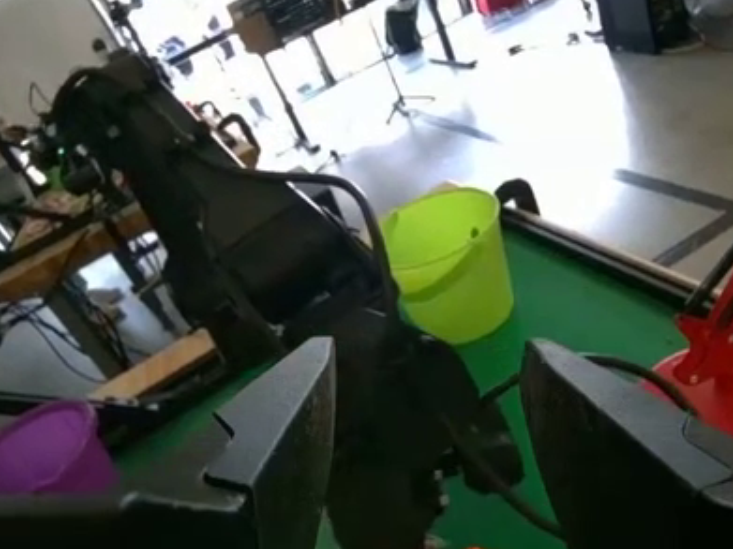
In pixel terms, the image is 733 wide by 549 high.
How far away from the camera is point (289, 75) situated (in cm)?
455.0

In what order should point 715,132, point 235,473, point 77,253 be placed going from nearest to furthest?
point 235,473
point 77,253
point 715,132

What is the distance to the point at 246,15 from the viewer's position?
4.13m

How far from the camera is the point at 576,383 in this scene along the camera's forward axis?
3.28 inches

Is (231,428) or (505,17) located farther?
(505,17)

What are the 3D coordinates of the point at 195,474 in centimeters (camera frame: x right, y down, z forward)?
(-1.7, 2.0, 6.3)

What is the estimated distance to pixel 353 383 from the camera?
298 mm

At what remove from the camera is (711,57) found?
9.963 ft

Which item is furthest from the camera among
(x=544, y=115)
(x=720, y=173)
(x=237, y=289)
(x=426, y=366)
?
(x=544, y=115)

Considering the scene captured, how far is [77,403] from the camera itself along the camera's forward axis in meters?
0.58

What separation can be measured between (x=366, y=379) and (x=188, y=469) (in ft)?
0.75

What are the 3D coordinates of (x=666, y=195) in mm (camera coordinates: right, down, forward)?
(1105, -290, 2192)

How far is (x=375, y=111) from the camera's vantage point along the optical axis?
4.65 meters

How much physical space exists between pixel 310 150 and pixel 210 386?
3.77m

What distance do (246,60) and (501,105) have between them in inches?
74.59

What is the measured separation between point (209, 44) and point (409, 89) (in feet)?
5.12

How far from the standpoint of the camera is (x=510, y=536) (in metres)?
0.43

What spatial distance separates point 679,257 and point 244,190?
1841 millimetres

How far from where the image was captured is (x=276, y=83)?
14.173 feet

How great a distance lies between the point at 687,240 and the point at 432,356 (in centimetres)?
192.1

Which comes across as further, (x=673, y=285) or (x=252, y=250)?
(x=673, y=285)

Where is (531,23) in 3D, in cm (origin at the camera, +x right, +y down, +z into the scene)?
(131.9, -200.8, 478.8)

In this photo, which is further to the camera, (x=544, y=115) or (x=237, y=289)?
(x=544, y=115)
